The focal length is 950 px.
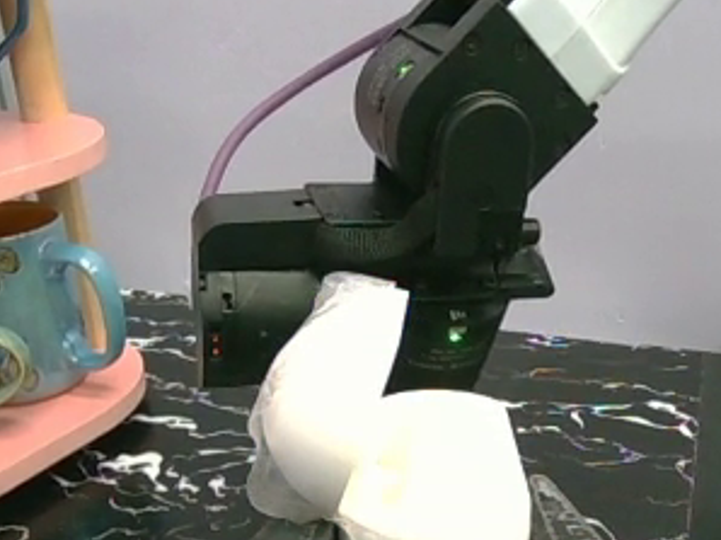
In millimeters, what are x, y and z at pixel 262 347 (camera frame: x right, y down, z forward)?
(-34, 28, 340)

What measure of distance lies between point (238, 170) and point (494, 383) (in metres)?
0.324

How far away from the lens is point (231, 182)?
88.0 centimetres

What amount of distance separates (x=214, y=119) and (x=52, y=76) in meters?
0.224

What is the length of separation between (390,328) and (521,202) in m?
0.192

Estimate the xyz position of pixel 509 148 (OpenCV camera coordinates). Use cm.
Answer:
(5.0, -4.0, 31.8)

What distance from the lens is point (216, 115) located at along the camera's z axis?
33.94 inches

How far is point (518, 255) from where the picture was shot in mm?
365

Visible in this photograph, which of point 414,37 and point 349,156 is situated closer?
point 414,37

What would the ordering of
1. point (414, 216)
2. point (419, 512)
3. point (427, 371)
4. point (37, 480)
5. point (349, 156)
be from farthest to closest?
point (349, 156)
point (37, 480)
point (427, 371)
point (414, 216)
point (419, 512)

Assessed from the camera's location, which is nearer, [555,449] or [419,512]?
[419,512]

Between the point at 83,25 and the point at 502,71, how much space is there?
64.4 centimetres

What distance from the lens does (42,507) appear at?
1.888 ft

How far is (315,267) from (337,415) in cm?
22.9

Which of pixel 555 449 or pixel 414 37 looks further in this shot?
pixel 555 449

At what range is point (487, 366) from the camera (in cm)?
72.1

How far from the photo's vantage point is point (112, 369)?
0.679 metres

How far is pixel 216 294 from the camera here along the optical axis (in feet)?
1.101

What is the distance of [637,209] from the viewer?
77.2 cm

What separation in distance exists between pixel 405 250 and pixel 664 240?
0.496 meters

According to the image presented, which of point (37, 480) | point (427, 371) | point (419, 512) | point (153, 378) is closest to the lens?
point (419, 512)

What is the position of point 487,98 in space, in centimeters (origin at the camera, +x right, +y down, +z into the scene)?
(4.2, -5.6, 31.4)

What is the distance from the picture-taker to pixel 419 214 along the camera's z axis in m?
0.333
